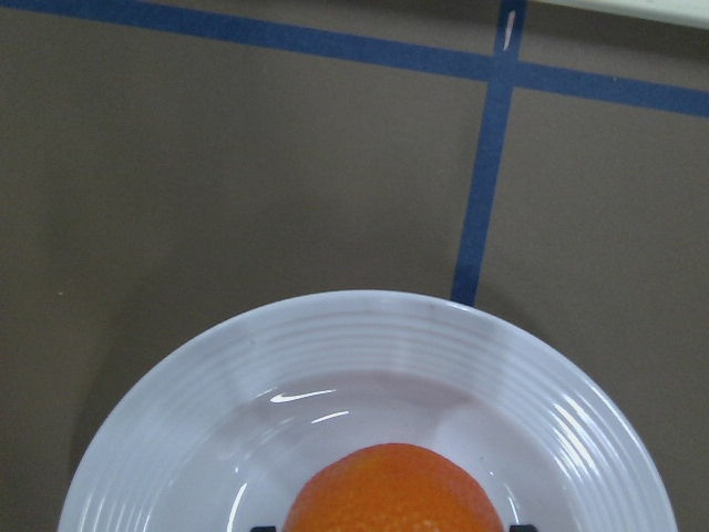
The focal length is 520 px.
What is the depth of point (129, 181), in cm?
20.6
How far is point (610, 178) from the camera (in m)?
0.204
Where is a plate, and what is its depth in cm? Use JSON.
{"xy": [308, 379], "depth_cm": 18.1}
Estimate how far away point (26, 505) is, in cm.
21.3
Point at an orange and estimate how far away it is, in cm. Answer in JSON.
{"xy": [388, 487], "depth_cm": 14.3}
